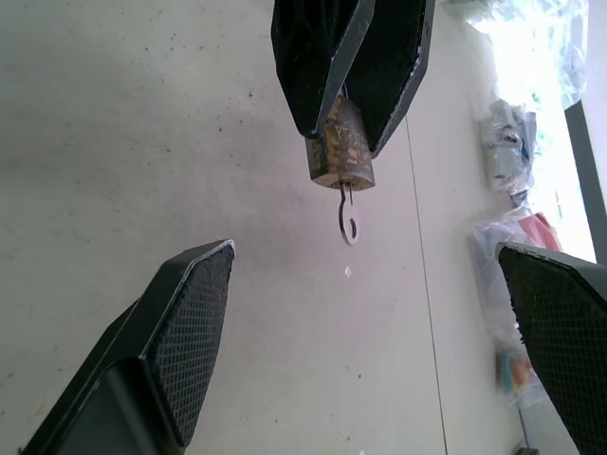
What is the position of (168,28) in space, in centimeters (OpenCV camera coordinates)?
(-5.3, -8.1, 15.1)

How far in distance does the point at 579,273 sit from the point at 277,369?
125 millimetres

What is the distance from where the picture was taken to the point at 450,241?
339mm

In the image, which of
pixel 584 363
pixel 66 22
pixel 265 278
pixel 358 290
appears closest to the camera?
pixel 584 363

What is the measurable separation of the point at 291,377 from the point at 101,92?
0.14 meters

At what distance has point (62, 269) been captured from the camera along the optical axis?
0.10m

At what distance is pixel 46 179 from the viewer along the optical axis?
0.11m

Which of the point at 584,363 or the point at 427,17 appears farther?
the point at 427,17

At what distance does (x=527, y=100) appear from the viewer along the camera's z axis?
48.5cm

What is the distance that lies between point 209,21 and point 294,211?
97 mm

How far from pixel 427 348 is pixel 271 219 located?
175mm

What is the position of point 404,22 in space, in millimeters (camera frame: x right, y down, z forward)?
(30, -59, 106)

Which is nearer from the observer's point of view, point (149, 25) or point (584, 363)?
point (584, 363)

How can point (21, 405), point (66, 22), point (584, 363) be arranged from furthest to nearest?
1. point (66, 22)
2. point (21, 405)
3. point (584, 363)

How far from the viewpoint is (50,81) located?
0.368 feet

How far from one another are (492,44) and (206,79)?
464mm

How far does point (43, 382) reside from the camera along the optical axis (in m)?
0.10

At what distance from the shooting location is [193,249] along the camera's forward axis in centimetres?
9.3

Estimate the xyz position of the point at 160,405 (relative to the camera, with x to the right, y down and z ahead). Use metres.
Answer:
(-0.023, 0.029, 0.061)

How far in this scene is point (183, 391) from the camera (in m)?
0.07

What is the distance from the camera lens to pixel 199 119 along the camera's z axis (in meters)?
0.15

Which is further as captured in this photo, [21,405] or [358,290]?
[358,290]

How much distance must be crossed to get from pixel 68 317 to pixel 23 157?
46 millimetres
